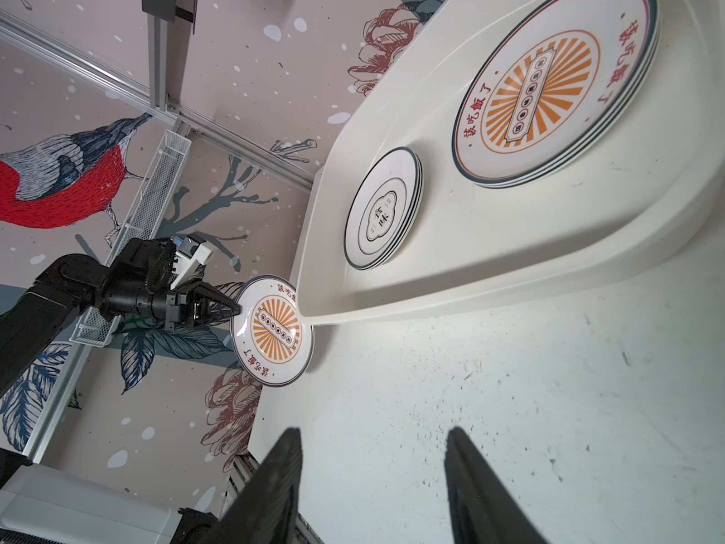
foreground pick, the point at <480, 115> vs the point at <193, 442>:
the point at <480, 115>
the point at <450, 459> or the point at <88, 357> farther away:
the point at <88, 357>
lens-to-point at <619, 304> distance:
0.20 m
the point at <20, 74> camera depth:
0.66 m
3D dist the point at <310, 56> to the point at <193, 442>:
0.83 m
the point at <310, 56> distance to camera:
0.60 m
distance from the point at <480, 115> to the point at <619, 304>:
0.23 m
